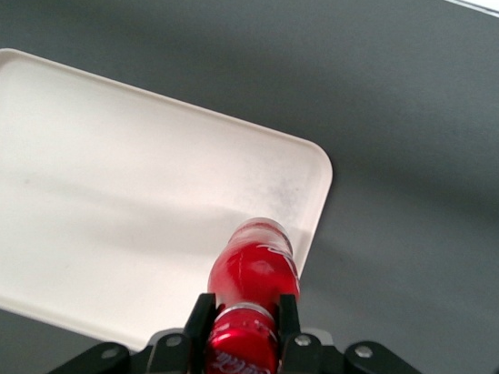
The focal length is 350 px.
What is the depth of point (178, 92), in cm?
36.3
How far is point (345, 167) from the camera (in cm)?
36.7
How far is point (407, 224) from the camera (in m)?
0.370
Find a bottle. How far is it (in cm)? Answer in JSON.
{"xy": [253, 272], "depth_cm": 16.5}
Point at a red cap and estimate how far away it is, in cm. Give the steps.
Position in the image: (243, 345)
Opposite edges: (206, 352), (276, 352)
Span in pixels = 276 - 206 = 70 px
Physical span ≈ 2.4 cm
Depth = focal length · physical span / span in pixels = 350 · 2.4 / 70 = 12.0 cm
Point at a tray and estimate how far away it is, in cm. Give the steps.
Position in the image: (111, 188)
Opposite edges: (88, 335), (162, 96)
Span in pixels = √((162 - 88)² + (335 - 96)²) = 250 px
Physical span ≈ 27.4 cm
Depth = focal length · physical span / span in pixels = 350 · 27.4 / 250 = 38.4 cm
